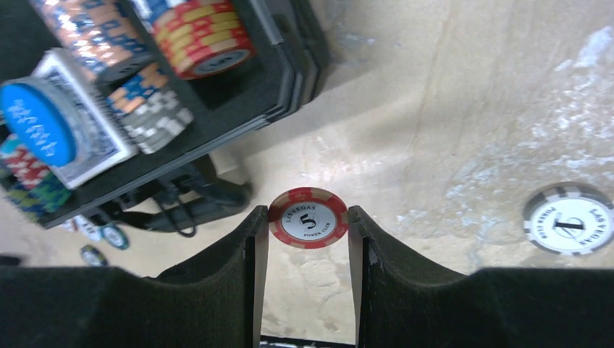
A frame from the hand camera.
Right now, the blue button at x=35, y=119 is 16.3 centimetres from the gripper tips.
